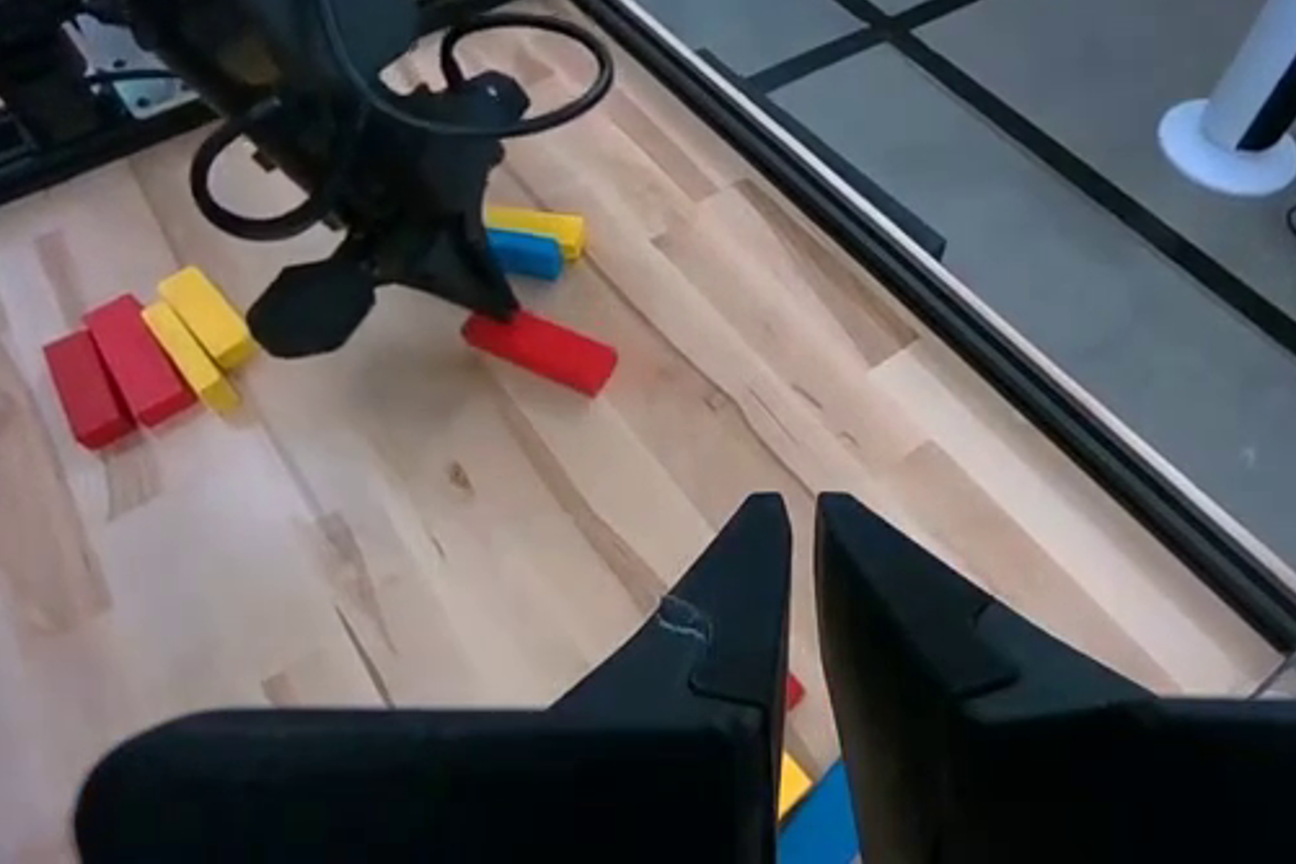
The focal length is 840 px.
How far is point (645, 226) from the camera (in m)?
0.558
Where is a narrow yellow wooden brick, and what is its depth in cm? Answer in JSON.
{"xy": [513, 218], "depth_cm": 53.6}
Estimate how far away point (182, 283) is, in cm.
50.5
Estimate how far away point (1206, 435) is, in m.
1.463
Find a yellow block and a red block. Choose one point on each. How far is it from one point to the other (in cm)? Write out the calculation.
Yellow block: pixel (218, 329), depth ≈ 48.7 cm
Red block: pixel (552, 350), depth ≈ 48.7 cm
Gap in the image plane ≈ 19.6 cm
Depth gap = 48.7 - 48.7 = 0.0 cm
Straight-line distance = √(gap in the image plane² + depth gap²) = √(19.6² + 0.0²) = 19.6 cm
